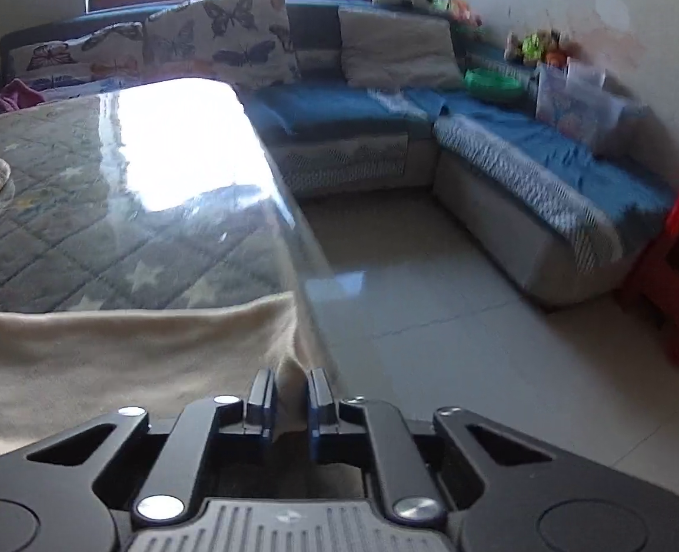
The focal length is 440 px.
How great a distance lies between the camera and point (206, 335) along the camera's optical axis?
0.185 m

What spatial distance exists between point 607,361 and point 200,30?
1.942 meters

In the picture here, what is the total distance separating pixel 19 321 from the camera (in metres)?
0.183

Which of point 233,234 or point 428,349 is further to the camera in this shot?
point 428,349

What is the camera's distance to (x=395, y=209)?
1.698 meters

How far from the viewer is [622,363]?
3.838ft

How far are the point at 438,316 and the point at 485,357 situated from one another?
190 mm

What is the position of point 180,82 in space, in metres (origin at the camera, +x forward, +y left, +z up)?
(0.573, 0.229, 0.289)

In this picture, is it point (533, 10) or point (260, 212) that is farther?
point (533, 10)

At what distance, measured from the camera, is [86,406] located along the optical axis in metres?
0.162

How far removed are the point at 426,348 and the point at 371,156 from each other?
0.748 metres

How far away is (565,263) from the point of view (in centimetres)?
117.8

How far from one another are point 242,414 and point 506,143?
150.0 centimetres

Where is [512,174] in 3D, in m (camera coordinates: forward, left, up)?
(1.289, -0.552, 0.316)

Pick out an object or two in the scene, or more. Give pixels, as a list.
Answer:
- sleeve [283, 338]

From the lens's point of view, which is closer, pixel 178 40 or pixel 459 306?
pixel 459 306

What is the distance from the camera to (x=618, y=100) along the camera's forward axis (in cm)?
129.8

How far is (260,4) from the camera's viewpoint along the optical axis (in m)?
1.602
